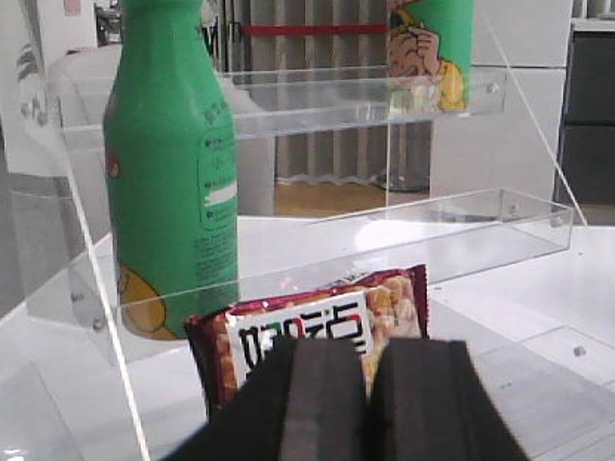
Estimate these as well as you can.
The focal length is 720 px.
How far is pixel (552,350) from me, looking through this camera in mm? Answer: 586 millimetres.
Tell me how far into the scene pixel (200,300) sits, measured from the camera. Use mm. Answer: 382 millimetres.
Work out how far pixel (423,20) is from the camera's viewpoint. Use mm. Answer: 524 millimetres.
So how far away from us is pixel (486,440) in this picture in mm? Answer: 86 millimetres.
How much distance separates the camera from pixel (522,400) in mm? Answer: 516 millimetres.
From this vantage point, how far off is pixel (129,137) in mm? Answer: 363 millimetres.
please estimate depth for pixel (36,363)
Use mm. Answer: 591 millimetres.
